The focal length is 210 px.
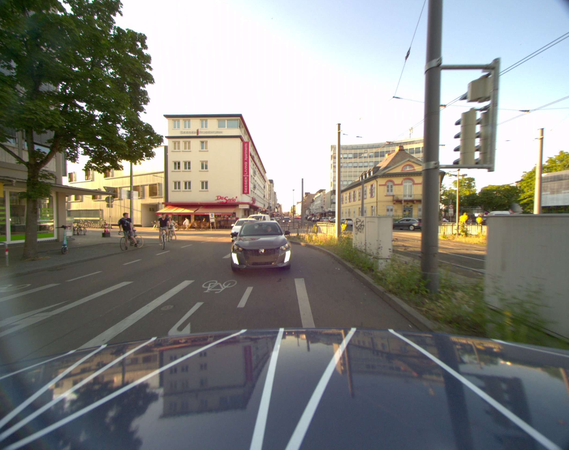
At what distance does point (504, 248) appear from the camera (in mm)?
2272

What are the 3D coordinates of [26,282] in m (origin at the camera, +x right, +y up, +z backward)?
(-7.35, -1.62, -5.97)

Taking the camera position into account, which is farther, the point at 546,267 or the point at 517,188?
the point at 517,188

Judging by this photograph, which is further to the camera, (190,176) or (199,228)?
(190,176)

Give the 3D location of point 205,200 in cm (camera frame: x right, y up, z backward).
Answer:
(-1123, 341, -2991)

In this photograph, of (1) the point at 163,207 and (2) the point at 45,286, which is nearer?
(2) the point at 45,286

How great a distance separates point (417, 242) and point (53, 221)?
21812 mm

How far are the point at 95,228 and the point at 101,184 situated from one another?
9571mm

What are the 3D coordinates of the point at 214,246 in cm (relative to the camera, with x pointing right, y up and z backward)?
(-412, -125, -1235)

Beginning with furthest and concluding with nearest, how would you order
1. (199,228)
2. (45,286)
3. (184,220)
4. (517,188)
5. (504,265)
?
(517,188), (184,220), (199,228), (45,286), (504,265)

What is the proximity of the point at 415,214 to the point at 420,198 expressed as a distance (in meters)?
2.75

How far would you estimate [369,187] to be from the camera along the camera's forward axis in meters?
41.9

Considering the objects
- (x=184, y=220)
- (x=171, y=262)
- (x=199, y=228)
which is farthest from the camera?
(x=184, y=220)

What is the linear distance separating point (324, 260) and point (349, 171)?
73.7m

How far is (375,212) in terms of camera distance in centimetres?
3973

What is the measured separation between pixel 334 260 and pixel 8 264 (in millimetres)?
11998

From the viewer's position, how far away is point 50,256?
934cm

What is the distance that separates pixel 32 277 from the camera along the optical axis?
6.42 metres

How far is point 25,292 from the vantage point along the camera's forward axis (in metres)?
5.17

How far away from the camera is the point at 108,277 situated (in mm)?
6401

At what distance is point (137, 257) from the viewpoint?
368 inches

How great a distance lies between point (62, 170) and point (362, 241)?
18.1 meters

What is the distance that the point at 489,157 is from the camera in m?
4.06
